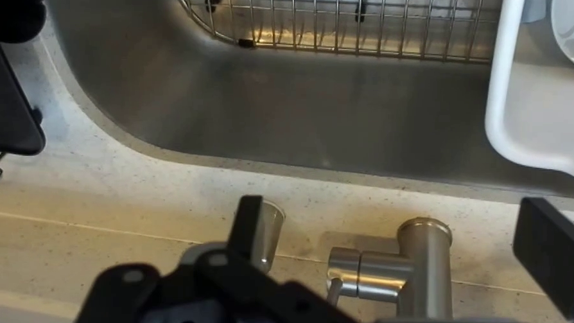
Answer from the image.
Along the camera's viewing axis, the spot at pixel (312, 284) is 0.516 m out.
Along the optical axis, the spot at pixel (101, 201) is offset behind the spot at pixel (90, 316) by 0.457 m.
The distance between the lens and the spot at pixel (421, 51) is 0.581 m.
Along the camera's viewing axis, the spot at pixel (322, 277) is 0.521 m out.
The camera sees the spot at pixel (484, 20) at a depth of 0.547 m.
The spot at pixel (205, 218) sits 0.532 m from the camera.
